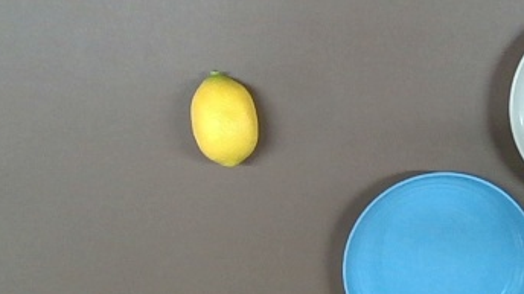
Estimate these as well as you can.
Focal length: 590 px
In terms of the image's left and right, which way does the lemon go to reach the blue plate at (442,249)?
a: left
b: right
b
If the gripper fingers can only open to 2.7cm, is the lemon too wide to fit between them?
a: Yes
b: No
a
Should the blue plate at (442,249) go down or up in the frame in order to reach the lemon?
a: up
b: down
a
